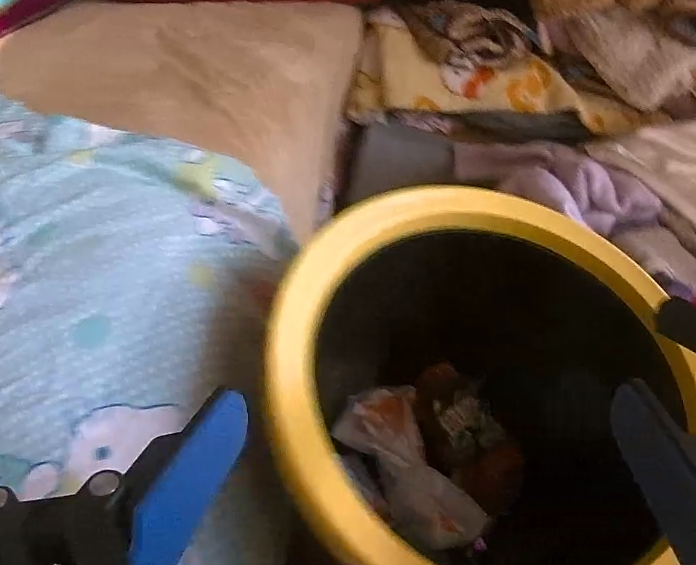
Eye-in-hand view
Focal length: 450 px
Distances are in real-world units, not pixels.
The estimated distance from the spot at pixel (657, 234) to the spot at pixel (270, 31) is 60.0 cm.
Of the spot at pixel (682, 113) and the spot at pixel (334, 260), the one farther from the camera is the spot at pixel (682, 113).
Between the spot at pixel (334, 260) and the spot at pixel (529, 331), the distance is 19.3 cm.
